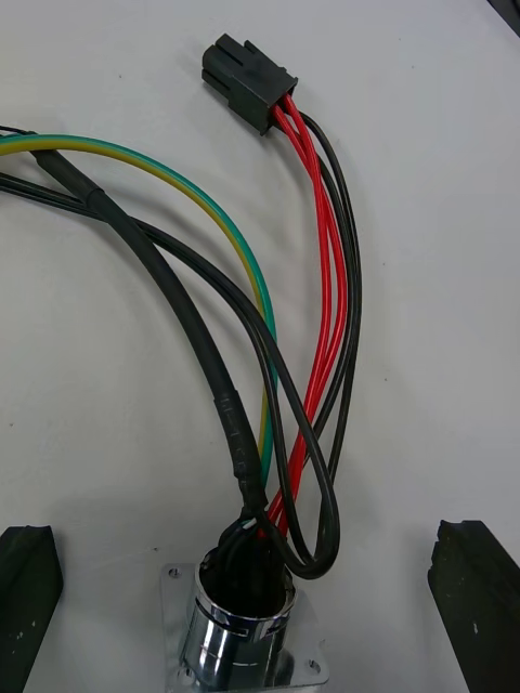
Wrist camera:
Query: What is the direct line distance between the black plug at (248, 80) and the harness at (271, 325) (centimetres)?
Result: 7.0 cm
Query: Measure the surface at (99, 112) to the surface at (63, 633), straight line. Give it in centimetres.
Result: 13.5 cm
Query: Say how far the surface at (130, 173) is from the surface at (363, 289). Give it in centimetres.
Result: 7.3 cm
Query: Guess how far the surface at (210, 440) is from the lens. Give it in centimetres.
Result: 11.0 cm
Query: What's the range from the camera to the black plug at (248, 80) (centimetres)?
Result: 11.8 cm
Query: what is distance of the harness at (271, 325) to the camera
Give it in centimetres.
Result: 11.1 cm
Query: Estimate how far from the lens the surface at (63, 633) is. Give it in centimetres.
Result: 9.9 cm
